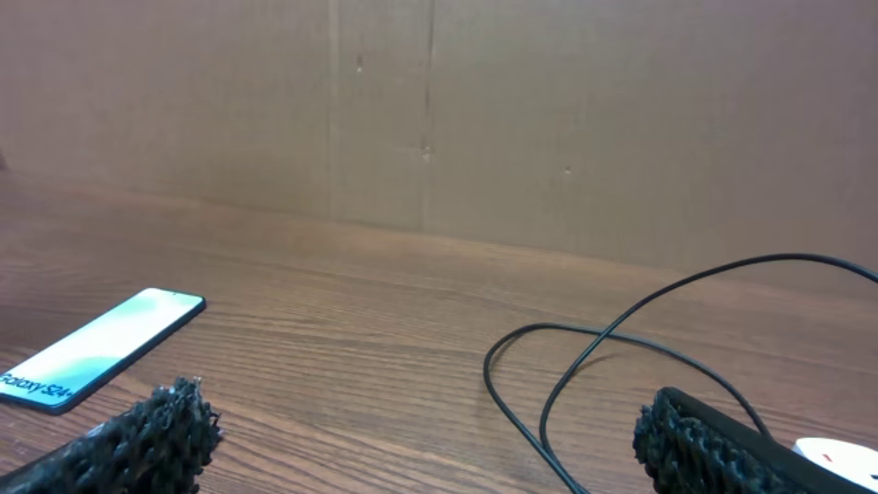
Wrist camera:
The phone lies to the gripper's left.
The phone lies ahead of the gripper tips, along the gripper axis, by 20.0 centimeters.
